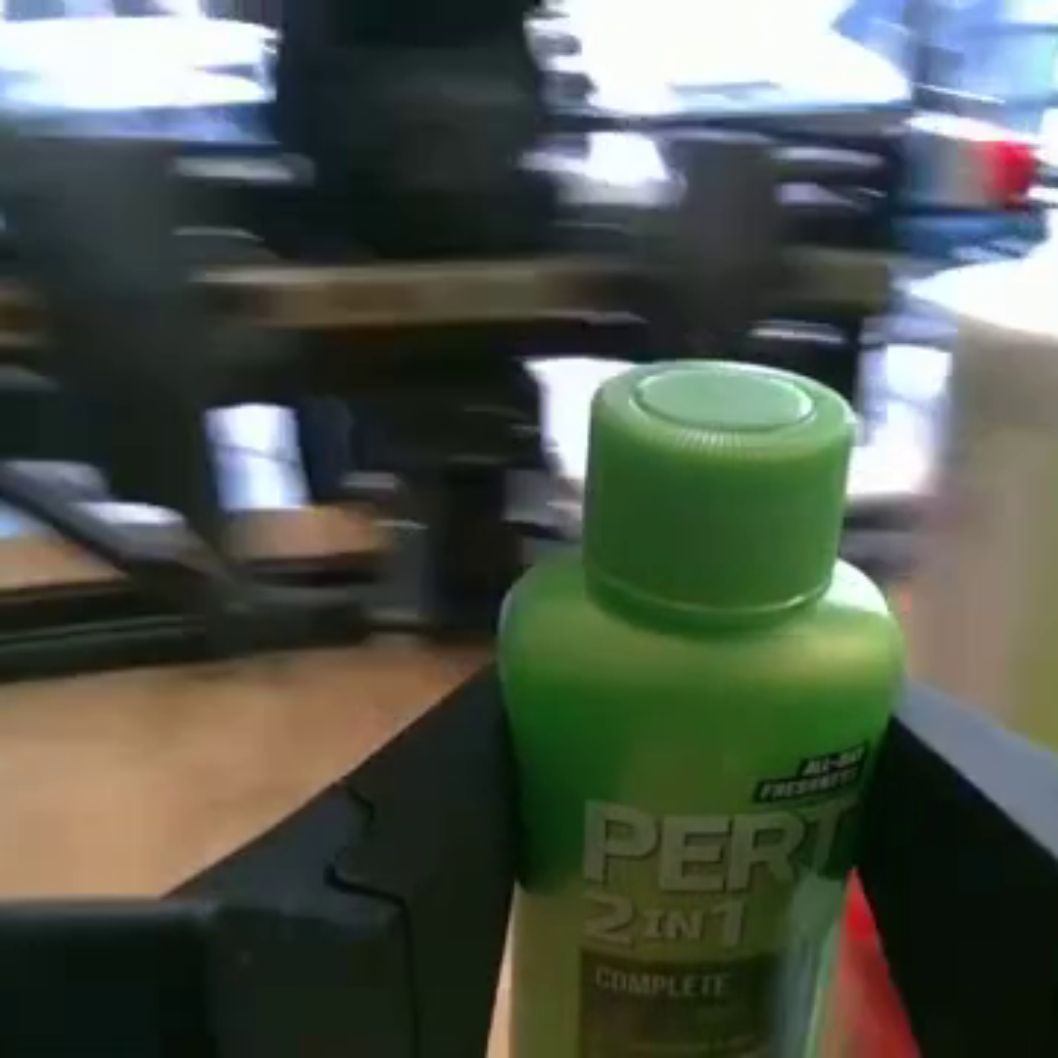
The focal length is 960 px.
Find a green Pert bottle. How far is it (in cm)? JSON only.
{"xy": [703, 642], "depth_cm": 7.5}
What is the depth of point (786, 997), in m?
0.089
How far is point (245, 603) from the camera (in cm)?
51.5
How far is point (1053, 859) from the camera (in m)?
0.062
